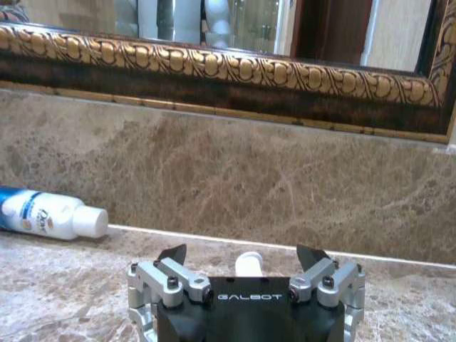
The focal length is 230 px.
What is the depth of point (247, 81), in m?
0.263
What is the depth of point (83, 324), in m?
0.184
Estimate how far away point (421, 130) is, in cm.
28.3
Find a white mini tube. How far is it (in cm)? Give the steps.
Pixel: (248, 264)
Edge pixels: (235, 263), (261, 263)
Span in pixels = 261 - 235 = 26 px
Physical span: about 2.5 cm
Depth = focal length * physical span / span in pixels = 230 * 2.5 / 26 = 22.1 cm
